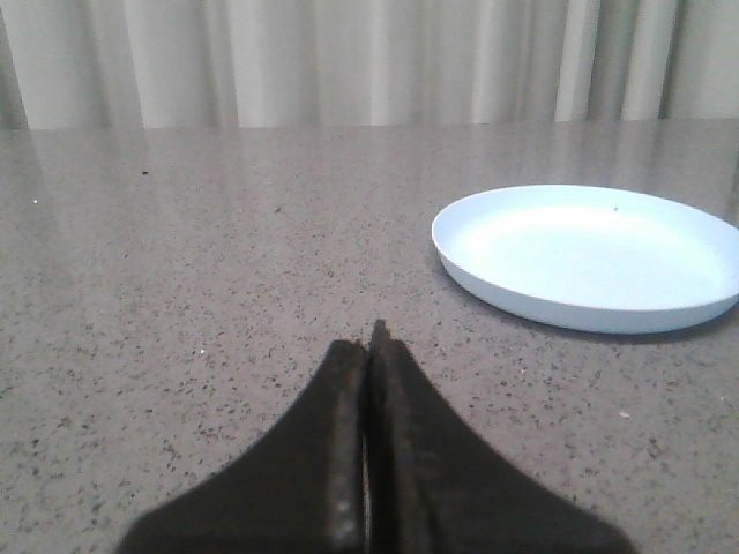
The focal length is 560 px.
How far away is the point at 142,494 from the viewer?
199mm

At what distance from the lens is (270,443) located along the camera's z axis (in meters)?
0.077

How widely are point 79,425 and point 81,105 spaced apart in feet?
2.122

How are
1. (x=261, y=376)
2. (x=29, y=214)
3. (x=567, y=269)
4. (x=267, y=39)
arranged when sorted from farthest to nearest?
(x=267, y=39)
(x=29, y=214)
(x=567, y=269)
(x=261, y=376)

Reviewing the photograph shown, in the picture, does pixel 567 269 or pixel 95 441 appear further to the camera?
pixel 567 269

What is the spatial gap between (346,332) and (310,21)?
549mm

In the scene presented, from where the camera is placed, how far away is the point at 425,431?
82 millimetres

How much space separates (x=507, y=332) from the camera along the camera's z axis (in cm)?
28.6

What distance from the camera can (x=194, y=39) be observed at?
28.63 inches

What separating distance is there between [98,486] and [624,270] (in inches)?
11.69

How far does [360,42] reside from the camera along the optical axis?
0.714m

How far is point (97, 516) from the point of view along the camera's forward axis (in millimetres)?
192

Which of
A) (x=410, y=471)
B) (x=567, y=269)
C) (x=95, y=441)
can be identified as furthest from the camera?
(x=567, y=269)

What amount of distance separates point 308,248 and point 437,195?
145 millimetres

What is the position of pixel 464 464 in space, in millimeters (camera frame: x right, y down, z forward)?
(12, 27, 73)

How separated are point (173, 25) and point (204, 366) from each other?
0.584 metres

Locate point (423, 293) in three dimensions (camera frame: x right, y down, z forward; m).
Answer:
(0.030, 0.024, 0.324)

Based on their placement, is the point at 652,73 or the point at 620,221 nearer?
the point at 620,221

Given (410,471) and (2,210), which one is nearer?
(410,471)

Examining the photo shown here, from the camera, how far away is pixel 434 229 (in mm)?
359

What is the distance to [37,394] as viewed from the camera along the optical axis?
0.250m

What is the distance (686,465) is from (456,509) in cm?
18.3

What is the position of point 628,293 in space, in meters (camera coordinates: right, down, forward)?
(0.144, 0.024, 0.319)
